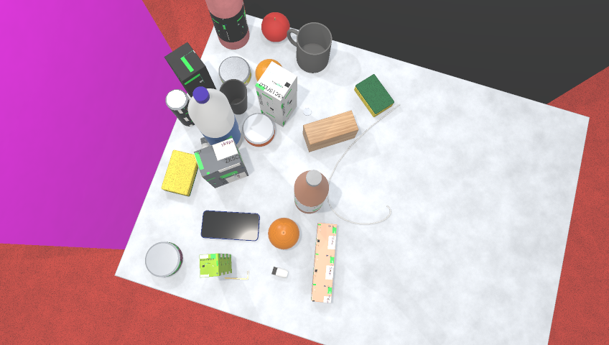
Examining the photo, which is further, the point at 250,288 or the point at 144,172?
the point at 144,172

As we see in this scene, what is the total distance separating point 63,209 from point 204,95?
0.741 metres

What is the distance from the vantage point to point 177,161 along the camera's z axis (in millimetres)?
1071

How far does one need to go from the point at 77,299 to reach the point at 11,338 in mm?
308

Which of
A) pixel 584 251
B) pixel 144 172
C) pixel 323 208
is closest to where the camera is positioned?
pixel 323 208

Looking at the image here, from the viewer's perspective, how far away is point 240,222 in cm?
106.7

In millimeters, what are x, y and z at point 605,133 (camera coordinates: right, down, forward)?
(1466, -190, 2037)

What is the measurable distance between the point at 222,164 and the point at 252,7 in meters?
0.735

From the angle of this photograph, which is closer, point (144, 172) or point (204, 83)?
point (204, 83)

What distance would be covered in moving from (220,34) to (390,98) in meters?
0.483

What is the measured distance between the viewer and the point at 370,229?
1.079m

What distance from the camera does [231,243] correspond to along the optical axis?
1.064 m

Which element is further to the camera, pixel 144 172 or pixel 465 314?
pixel 144 172

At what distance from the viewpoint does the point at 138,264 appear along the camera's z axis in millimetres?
1049

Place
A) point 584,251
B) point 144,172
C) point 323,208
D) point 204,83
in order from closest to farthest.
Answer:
point 204,83 < point 323,208 < point 144,172 < point 584,251

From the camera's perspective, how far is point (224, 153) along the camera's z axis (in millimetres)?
949

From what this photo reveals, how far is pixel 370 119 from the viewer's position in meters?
1.138

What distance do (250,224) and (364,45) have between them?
0.767 meters

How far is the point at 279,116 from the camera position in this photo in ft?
3.464

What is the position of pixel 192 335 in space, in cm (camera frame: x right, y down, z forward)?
(-48.3, 70.4, 181.1)

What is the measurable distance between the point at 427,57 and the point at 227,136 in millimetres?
782

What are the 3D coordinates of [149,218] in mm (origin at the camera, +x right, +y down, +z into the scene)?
(-398, 117, 1072)

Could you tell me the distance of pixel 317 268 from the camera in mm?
1020
